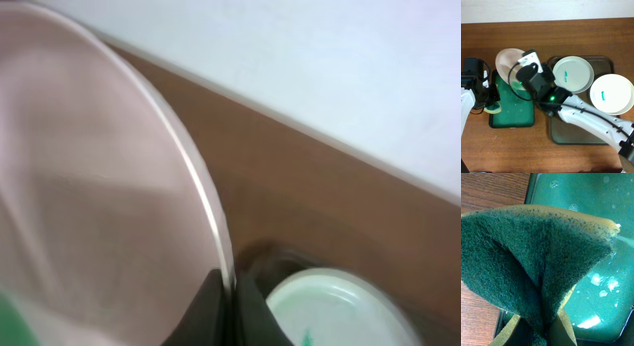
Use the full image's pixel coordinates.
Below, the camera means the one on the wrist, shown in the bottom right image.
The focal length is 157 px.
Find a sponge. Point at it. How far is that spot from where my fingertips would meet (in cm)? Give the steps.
Where the fingertips would meet: pixel (539, 315), depth ≈ 9.5 cm
Sponge: pixel (526, 264), depth ≈ 7.1 cm
Forward = object depth − fingertip depth = 7.1 − 9.5 = -2.4 cm
Right of the fingertips ≈ -0.6 cm
Down from the fingertips ≈ -3.2 cm
Straight-line distance = √(forward² + right² + down²) = √((-2.4)² + (-0.6)² + (-3.2)²) = 4.0 cm
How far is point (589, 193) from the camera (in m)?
0.172
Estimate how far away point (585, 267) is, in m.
0.063
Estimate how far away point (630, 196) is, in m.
0.176
